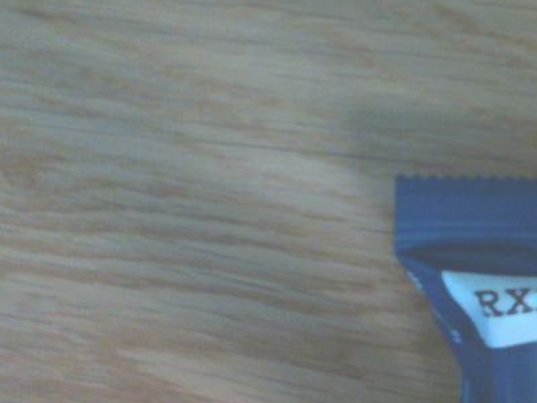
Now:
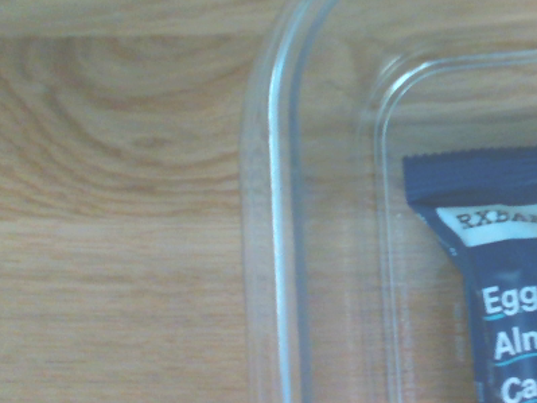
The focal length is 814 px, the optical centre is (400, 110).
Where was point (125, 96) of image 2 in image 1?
out of view
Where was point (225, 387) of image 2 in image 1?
out of view
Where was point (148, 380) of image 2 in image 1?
out of view
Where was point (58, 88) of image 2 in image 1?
out of view
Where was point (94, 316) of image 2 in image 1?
out of view
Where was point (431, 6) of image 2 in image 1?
out of view
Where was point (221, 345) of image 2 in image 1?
out of view
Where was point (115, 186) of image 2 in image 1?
out of view
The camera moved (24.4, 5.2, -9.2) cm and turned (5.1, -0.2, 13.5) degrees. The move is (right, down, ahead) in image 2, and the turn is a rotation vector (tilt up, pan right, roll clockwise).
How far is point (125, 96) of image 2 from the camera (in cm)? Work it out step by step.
Match in image 1: out of view, so can't triangulate
Depth by eye ≈ 23.6 cm
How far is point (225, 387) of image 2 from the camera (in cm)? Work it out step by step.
Match in image 1: out of view, so can't triangulate
Depth by eye ≈ 23.1 cm
